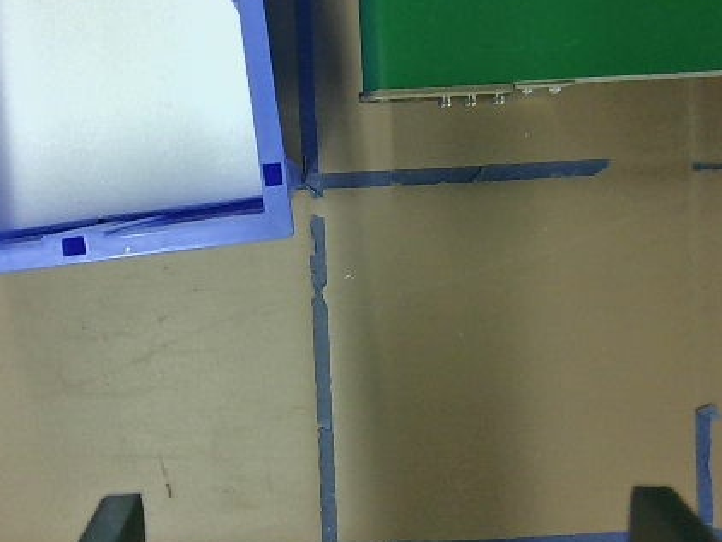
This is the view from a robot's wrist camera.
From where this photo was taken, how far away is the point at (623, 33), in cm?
It's 42.0 centimetres away.
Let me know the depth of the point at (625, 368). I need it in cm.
It's 51.4 centimetres away.
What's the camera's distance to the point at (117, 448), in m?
0.515 metres, roughly.
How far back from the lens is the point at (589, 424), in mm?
The camera is 518 millimetres from the point at (589, 424).
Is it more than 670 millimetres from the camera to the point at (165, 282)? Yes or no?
no
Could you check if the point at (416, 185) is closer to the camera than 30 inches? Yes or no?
yes
